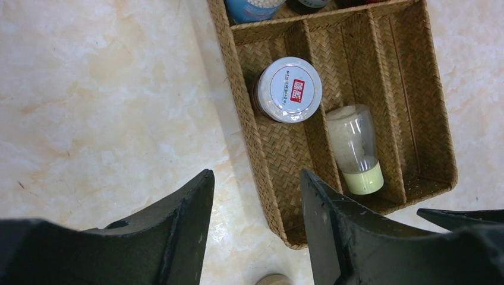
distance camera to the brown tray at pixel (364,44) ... 32cm
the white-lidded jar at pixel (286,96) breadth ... 6cm
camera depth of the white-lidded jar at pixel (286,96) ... 24cm
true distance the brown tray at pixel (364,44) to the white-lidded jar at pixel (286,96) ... 15cm
